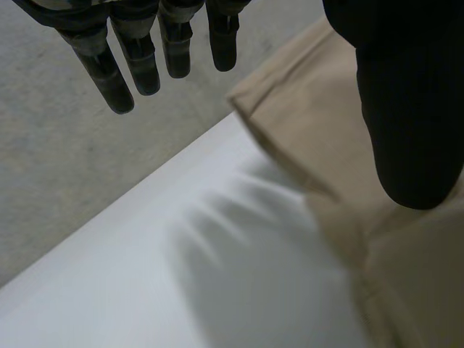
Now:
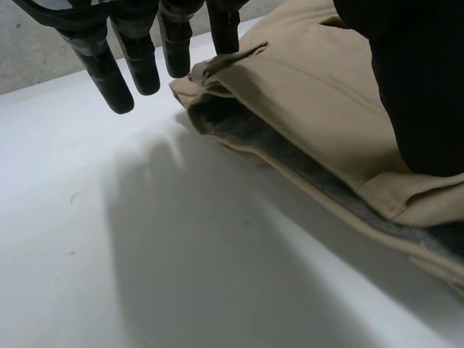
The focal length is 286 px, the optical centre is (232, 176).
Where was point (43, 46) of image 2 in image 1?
[115, 161]
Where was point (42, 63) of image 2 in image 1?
[117, 177]
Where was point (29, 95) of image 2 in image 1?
[116, 213]
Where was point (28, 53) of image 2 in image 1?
[103, 172]
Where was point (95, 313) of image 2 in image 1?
out of view
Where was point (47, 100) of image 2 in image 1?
[138, 212]
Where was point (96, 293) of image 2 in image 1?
out of view
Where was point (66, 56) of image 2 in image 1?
[137, 162]
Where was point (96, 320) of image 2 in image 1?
out of view
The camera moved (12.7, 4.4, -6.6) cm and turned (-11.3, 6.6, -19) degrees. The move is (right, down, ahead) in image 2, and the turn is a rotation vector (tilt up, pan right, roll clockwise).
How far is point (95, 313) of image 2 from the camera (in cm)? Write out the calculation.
Match in image 1: out of view, so can't triangulate
Depth by eye: about 22.1 cm
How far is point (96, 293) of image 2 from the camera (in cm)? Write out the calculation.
Match in image 1: out of view, so can't triangulate
Depth by eye: about 23.3 cm
